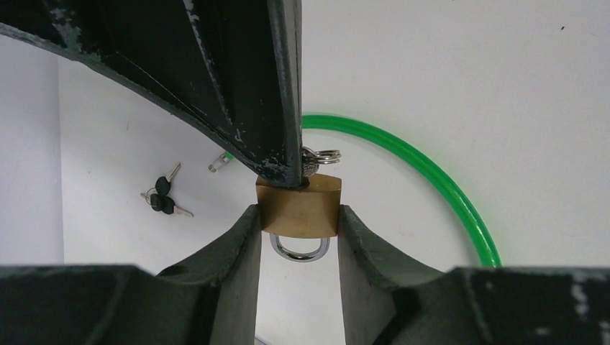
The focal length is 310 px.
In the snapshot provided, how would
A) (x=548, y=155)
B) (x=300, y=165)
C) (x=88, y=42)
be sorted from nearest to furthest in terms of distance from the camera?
(x=88, y=42) < (x=300, y=165) < (x=548, y=155)

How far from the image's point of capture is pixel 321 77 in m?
0.255

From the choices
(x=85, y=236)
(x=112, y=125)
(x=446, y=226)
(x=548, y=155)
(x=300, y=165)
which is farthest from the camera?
(x=85, y=236)

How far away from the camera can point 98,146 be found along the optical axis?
441 mm

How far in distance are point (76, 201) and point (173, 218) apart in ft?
0.787

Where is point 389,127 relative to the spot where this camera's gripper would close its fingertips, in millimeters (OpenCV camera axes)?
(65, -53, 86)

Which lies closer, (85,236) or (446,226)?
(446,226)

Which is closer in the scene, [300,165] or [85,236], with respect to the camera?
[300,165]

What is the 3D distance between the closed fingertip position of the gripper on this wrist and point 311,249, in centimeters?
13.9

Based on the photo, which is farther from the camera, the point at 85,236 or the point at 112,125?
the point at 85,236

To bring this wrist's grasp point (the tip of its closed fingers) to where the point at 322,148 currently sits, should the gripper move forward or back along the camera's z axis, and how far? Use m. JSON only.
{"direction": "forward", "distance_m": 0.118}

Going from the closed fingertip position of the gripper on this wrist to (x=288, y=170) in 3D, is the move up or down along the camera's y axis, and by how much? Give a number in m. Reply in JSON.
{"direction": "up", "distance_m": 0.019}

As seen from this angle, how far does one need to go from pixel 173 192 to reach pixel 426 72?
30.9cm

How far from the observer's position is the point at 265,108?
10.2 cm

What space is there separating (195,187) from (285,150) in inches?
10.75

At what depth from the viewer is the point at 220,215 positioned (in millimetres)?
342

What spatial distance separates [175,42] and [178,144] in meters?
0.288

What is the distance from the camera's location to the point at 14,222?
0.481 meters

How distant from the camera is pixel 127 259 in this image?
0.456 meters

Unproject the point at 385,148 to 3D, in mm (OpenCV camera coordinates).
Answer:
(59, -19, 233)

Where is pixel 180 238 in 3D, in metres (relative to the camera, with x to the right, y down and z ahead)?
(-0.159, 0.082, 0.386)

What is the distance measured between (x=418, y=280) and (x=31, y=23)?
117mm

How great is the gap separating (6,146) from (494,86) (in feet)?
1.993

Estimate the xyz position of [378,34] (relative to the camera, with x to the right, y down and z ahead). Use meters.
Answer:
(0.053, -0.103, 0.228)

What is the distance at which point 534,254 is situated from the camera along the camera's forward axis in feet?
0.669

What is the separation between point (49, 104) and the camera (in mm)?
470

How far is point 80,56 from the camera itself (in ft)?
0.280
